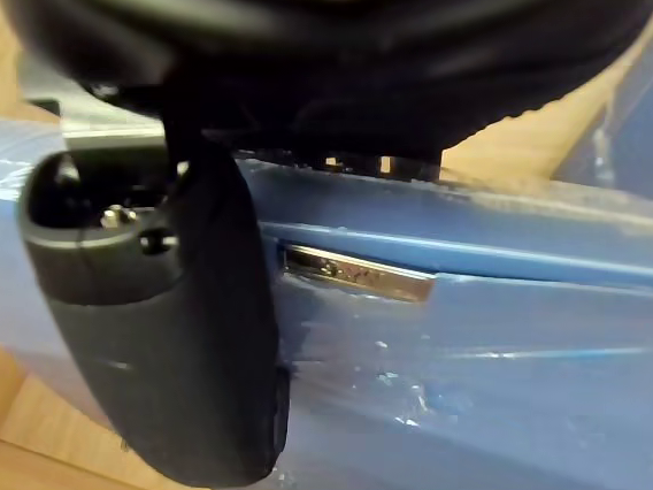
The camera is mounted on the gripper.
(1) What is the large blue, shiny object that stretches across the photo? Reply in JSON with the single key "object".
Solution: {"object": "folder"}
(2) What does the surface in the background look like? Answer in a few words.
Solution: light brown, like wood
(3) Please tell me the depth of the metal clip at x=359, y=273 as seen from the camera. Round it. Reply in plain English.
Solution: The metal clip at x=359, y=273 sits about 7 cm away.
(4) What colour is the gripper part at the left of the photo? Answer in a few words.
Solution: mostly black or dark grey
